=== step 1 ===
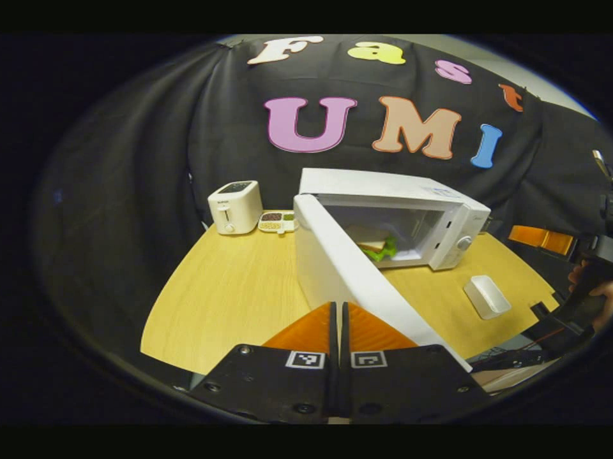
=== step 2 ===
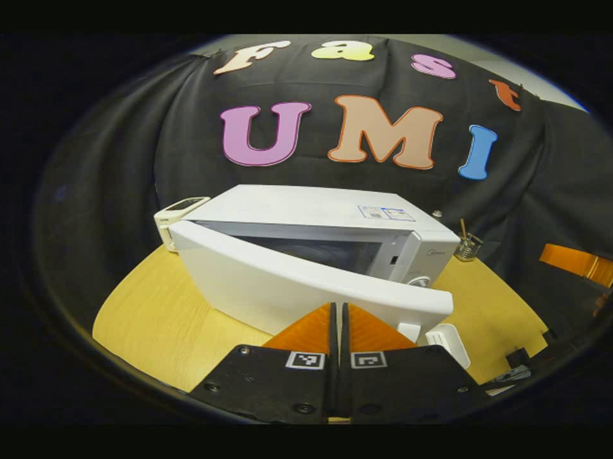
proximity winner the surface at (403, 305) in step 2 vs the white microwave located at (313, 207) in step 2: The surface at (403, 305) in step 2.
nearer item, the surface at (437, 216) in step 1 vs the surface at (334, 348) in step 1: The surface at (334, 348) in step 1.
